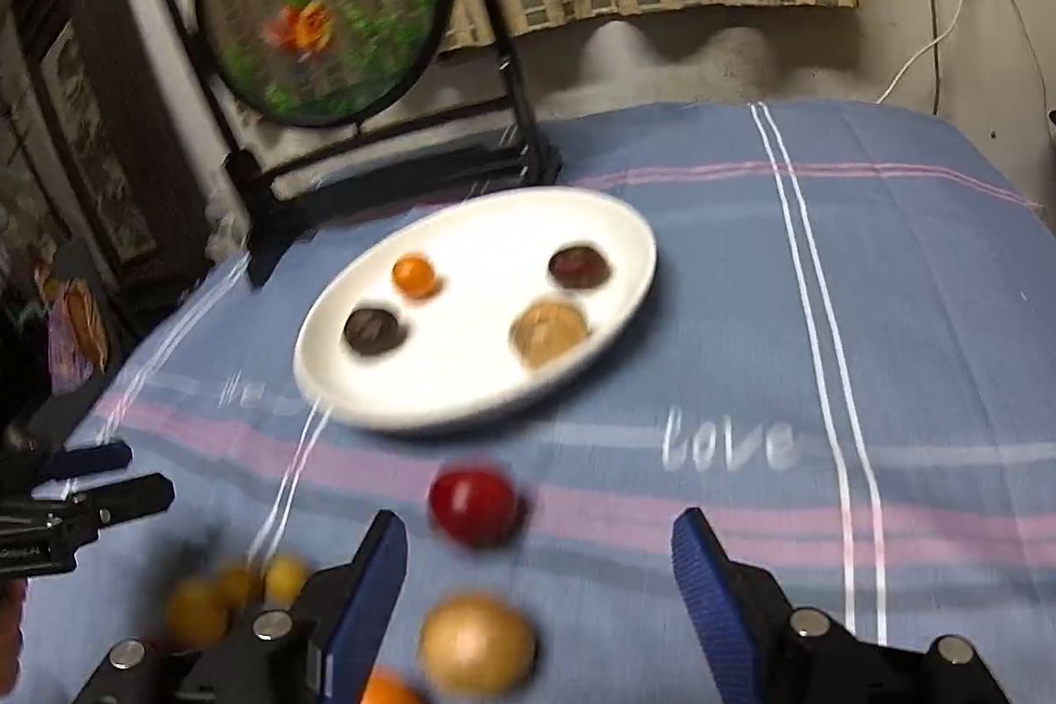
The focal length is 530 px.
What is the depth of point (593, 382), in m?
0.290
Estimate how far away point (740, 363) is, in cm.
26.8
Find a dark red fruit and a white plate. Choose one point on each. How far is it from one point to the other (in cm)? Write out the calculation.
Dark red fruit: at (474, 505), depth ≈ 22.1 cm
White plate: at (455, 369), depth ≈ 32.9 cm
Offset across the image ≈ 6.7 cm
Depth offset = 32.9 - 22.1 = 10.8 cm
Total distance = √(offset across the image² + depth offset²) = √(6.7² + 10.8²) = 12.7 cm
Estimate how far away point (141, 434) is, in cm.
38.1
